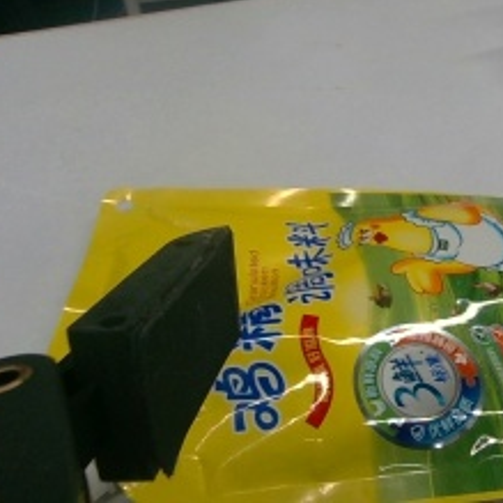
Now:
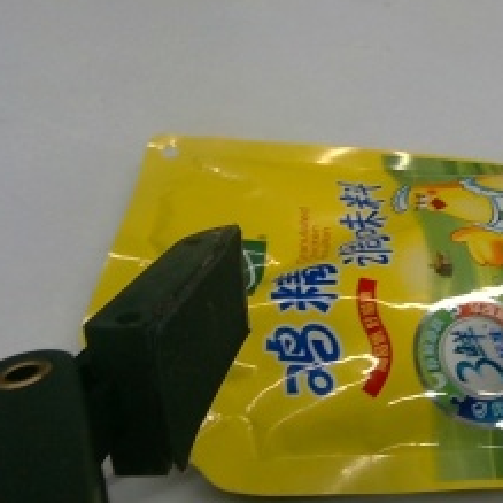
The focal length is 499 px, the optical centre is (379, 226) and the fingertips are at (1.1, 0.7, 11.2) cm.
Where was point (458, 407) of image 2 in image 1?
[397, 432]
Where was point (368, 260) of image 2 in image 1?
[311, 297]
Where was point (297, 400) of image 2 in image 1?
[244, 437]
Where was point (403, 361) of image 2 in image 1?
[343, 392]
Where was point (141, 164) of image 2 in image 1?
[96, 219]
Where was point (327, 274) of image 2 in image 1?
[272, 313]
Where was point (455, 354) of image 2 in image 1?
[394, 381]
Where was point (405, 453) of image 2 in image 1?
[348, 480]
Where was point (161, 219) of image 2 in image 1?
[116, 271]
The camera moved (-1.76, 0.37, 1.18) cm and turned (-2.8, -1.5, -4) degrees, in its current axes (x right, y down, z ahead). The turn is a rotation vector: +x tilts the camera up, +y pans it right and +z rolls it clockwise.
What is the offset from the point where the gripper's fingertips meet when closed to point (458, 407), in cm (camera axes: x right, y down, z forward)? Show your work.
In image 1: (397, 432)
Lens distortion: small
Corrected for the turn = (397, 432) rotated by (2.8, 1.5, 4) degrees = (396, 405)
Disparity in x = 396 - 458 = -62 px
Pixels from centre = 396 - 379 = 17 px
Depth = (focal length * move right - pixels from centre * move ahead) / disparity = (499 * (-1.76) - 17 * 1.18) / (-62) = (-878.24 - 20.06) / (-62) = -898.3 / (-62) = 14.5 cm
Right of the camera = (x - centre x) * depth / focal length = (458 - 379) * 14.5 / 499 = 2.3 cm
Down from the camera = (y - centre y) * depth / focal length = (407 - 226) * 14.5 / 499 = 5.3 cm
Offset = (right, down, depth) - fingertips = (2.3, 5.3, 14.5) - (1.1, 0.7, 11.2) = (1.2, 4.6, 3.3) cm
Between the fingers? no
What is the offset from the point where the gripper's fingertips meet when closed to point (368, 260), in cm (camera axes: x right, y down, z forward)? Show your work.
In image 1: (311, 297)
Lens distortion: small
Corrected for the turn = (311, 297) rotated by (2.8, 1.5, 4) degrees = (321, 268)
Disparity in x = 321 - 368 = -47 px
Pixels from centre = 321 - 379 = -58 px
Depth = (focal length * move right - pixels from centre * move ahead) / disparity = (499 * (-1.76) - (-58) * 1.18) / (-47) = (-878.24 - (-68.44)) / (-47) = -809.8 / (-47) = 17.2 cm
Right of the camera = (x - centre x) * depth / focal length = (368 - 379) * 17.2 / 499 = -0.4 cm
Down from the camera = (y - centre y) * depth / focal length = (260 - 226) * 17.2 / 499 = 1.2 cm
Offset = (right, down, depth) - fingertips = (-0.4, 1.2, 17.2) - (1.1, 0.7, 11.2) = (-1.5, 0.5, 6.0) cm
Between the fingers? no
